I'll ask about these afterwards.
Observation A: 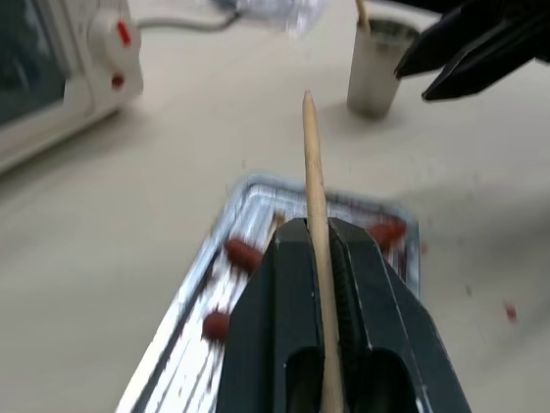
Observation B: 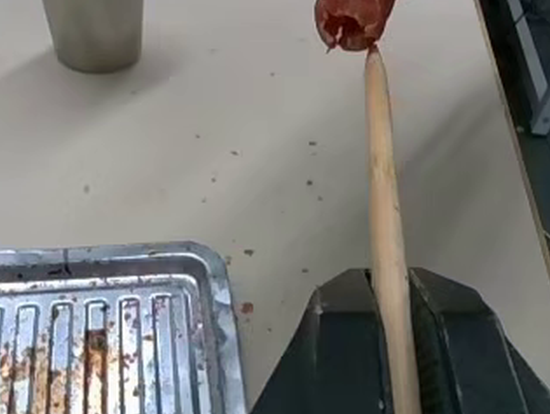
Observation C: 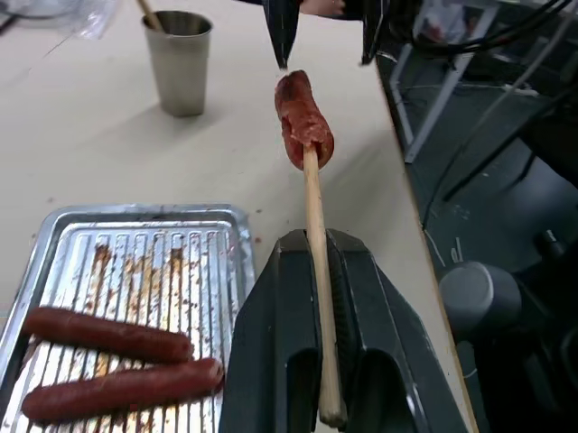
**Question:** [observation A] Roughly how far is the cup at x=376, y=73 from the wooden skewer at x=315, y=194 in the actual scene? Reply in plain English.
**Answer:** Approximately 30.3 cm.

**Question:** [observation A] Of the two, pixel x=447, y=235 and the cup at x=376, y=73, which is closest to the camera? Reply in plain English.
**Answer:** Pixel x=447, y=235 sits closer.

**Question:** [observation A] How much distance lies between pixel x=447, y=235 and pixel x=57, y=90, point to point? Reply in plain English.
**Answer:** They're about 29.8 cm apart.

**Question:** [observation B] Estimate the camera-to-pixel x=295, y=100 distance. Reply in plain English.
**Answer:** It's roughly 37.6 cm from the lens.

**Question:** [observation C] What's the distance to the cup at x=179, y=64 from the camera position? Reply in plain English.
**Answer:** Roughly 31.6 cm.

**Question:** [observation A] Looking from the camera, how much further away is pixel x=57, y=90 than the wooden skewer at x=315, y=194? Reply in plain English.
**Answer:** About 18.1 cm.

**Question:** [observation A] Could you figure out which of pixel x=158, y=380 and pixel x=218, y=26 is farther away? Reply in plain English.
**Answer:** Pixel x=218, y=26 is farther.

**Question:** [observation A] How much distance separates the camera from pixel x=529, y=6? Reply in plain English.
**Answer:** Roughly 20.1 cm.

